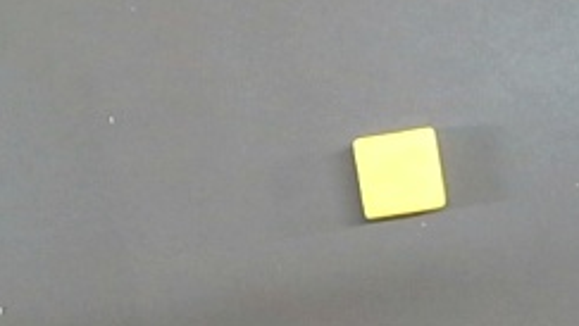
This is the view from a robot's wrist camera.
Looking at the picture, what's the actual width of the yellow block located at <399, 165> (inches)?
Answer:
approx. 2.0 in
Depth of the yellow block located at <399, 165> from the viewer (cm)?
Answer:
approx. 56.2 cm
